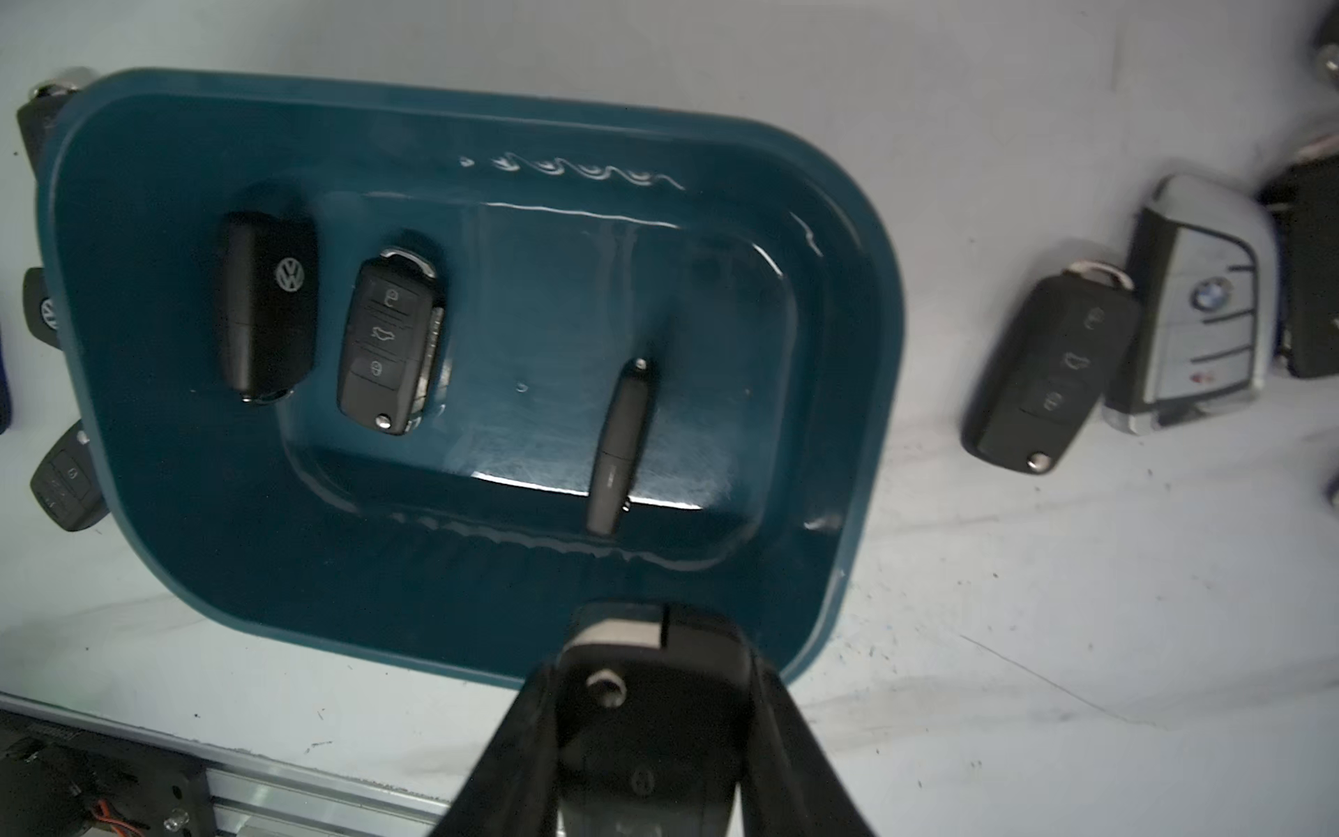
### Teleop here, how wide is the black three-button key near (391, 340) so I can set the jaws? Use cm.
around 3.4 cm

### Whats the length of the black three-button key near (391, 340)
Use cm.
around 6.1 cm

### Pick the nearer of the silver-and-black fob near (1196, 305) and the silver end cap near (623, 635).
the silver end cap

